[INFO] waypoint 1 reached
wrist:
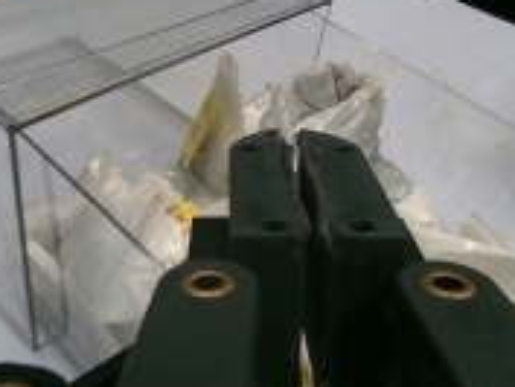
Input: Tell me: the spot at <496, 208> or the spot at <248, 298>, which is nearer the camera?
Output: The spot at <248, 298> is closest.
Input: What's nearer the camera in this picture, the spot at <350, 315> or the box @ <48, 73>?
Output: The spot at <350, 315>.
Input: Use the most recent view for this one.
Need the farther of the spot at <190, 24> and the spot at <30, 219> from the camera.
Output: The spot at <190, 24> is farther.
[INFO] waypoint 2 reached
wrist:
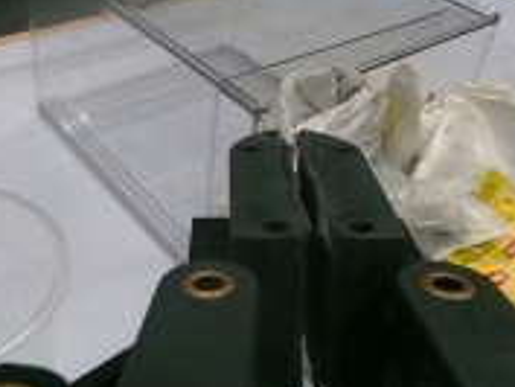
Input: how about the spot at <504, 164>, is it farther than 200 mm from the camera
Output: Yes
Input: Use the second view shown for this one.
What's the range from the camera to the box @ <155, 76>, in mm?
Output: It's about 260 mm away.
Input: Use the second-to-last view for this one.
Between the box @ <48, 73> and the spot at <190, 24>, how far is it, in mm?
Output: Roughly 63 mm.
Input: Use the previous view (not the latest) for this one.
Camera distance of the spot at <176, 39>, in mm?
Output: Roughly 224 mm from the viewpoint.
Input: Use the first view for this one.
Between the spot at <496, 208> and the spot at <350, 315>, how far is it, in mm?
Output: Estimated: 192 mm.
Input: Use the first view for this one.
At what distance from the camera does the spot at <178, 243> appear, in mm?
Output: The camera is 205 mm from the spot at <178, 243>.
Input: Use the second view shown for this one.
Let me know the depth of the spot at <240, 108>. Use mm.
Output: Somewhere near 222 mm.
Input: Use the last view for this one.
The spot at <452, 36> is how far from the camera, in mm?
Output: Close to 278 mm.
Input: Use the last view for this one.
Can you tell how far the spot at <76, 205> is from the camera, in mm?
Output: Roughly 326 mm.
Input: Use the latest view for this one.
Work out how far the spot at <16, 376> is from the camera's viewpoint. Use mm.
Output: About 60 mm from the camera.
